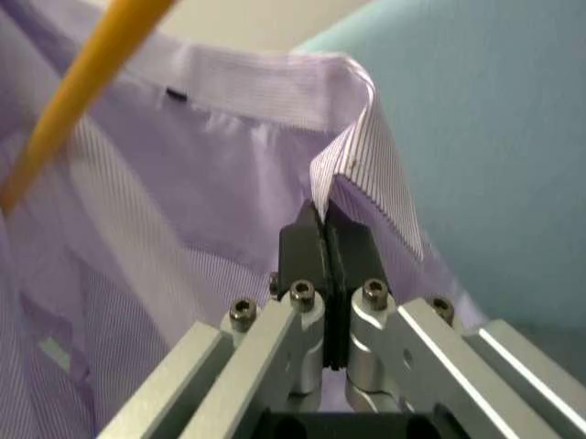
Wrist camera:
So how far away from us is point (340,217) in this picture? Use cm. 13.4 cm.
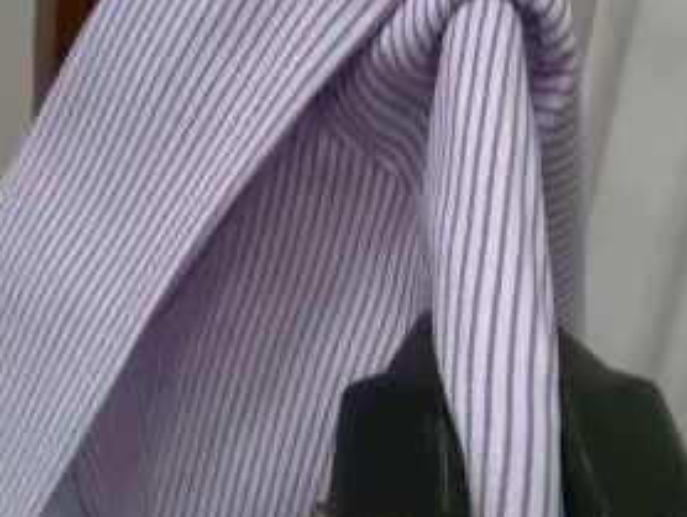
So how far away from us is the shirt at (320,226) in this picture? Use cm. 15.0 cm.
